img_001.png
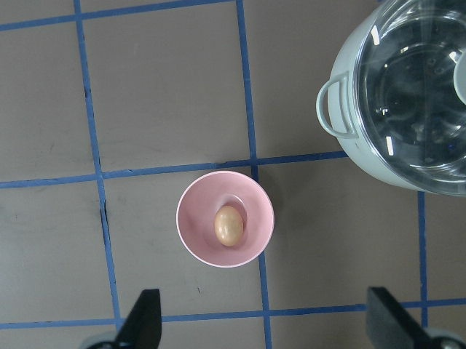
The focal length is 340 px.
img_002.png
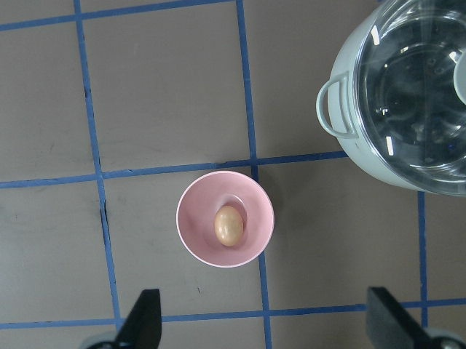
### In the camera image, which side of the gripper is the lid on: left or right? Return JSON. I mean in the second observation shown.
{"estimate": "right"}

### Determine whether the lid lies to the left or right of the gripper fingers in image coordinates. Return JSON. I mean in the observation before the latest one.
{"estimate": "right"}

